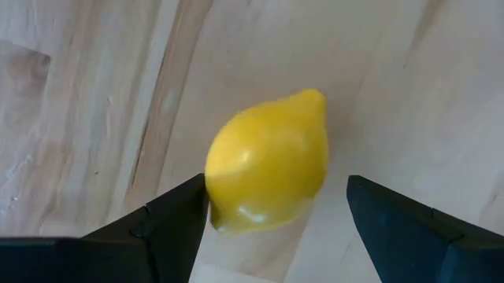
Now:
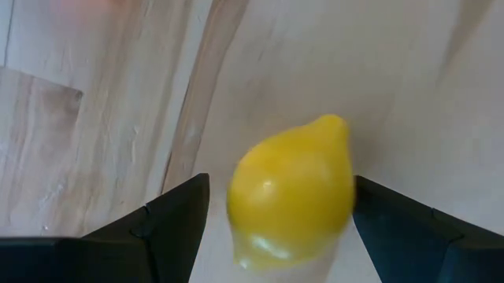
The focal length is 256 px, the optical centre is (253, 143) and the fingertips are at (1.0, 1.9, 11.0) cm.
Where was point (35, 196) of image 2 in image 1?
[3, 166]
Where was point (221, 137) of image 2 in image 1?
[199, 107]
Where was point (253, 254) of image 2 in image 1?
[230, 219]
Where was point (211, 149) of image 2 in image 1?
[188, 120]
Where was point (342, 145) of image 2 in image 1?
[319, 120]
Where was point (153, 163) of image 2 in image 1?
[128, 133]
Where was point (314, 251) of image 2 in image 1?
[290, 214]
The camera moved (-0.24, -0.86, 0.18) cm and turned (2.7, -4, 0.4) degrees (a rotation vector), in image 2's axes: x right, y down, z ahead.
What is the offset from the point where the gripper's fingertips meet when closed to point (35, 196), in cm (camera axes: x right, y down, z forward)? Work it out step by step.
In image 1: (3, 166)
Lens distortion: small
Corrected for the turn = (3, 166) rotated by (-2.7, 4, -0.4) degrees = (35, 178)
Disparity in y = 178 - 196 = -18 px
Pixels from centre = 178 - 143 = 35 px
Depth = (focal length × move down - pixels from centre × move ahead) / disparity = (256 × (-0.86) - 35 × 0.18) / (-18) = (-220.16 - 6.3) / (-18) = -226.46 / (-18) = 12.6 cm
Right of the camera ≈ -10.9 cm
Down from the camera ≈ 2.6 cm
From the fingertips = (right, down, depth) - fingertips = (-10.9, 2.6, 12.6) - (1.0, 1.9, 11.0) = (-11.9, 0.7, 1.6) cm
Would the fingertips close on that exact spot? no
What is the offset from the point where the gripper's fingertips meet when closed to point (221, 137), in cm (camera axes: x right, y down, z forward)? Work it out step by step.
In image 1: (199, 107)
Lens distortion: small
Corrected for the turn = (199, 107) rotated by (-2.7, 4, -0.4) degrees = (217, 120)
Disparity in y = 120 - 137 = -17 px
Pixels from centre = 120 - 143 = -23 px
Depth = (focal length × move down - pixels from centre × move ahead) / disparity = (256 × (-0.86) - (-23) × 0.18) / (-17) = (-220.16 - (-4.14)) / (-17) = -216.02 / (-17) = 12.7 cm
Right of the camera = (x - centre x) × depth / focal length = (221 - 253) × 12.7 / 256 = -1.6 cm
Down from the camera = (y - centre y) × depth / focal length = (137 - 143) × 12.7 / 256 = -0.3 cm
From the fingertips = (right, down, depth) - fingertips = (-1.6, -0.3, 12.7) - (1.0, 1.9, 11.0) = (-2.6, -2.2, 1.7) cm
Would the fingertips close on that exact spot? no
